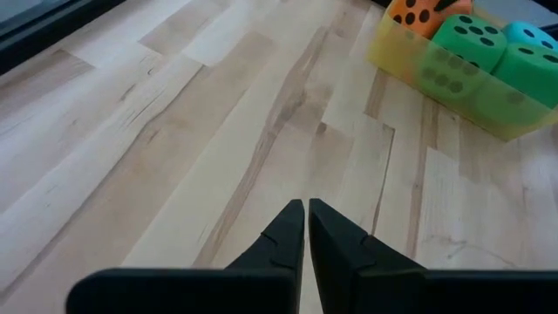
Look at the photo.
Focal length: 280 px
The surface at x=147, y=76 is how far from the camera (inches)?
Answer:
~11.3 inches
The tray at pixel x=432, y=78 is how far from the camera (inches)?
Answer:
~14.5 inches
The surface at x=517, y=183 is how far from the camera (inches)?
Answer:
~13.8 inches
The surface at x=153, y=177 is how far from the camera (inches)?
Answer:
~9.3 inches
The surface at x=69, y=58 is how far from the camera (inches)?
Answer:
~10.8 inches
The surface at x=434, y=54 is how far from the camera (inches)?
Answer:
~13.7 inches
